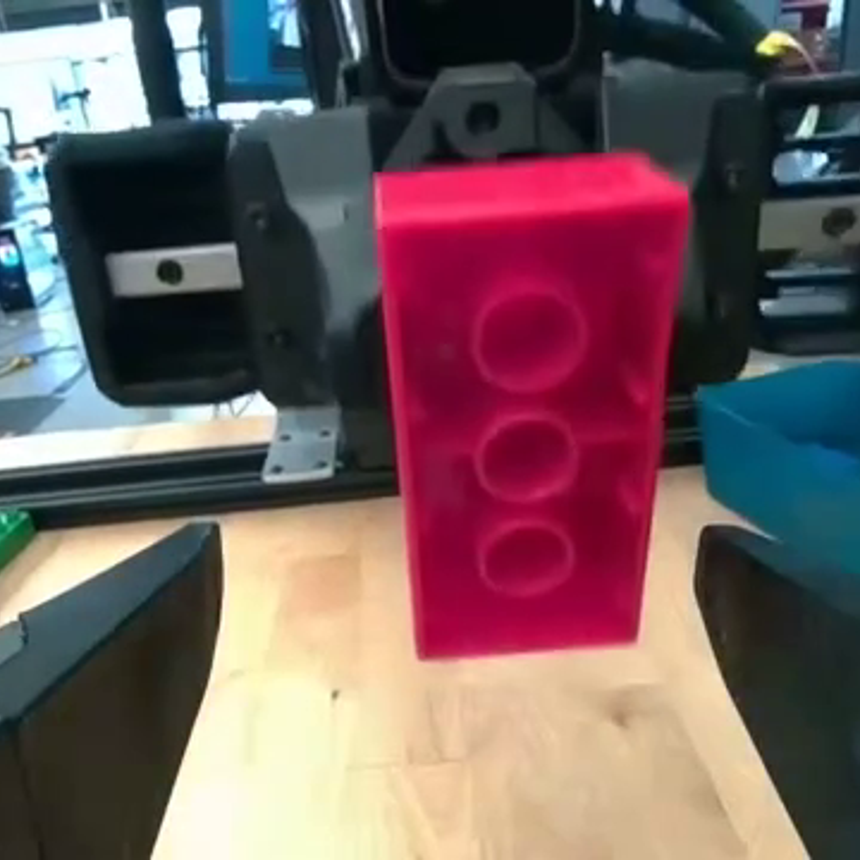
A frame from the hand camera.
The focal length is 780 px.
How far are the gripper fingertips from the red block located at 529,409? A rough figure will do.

About 3 cm straight-line.

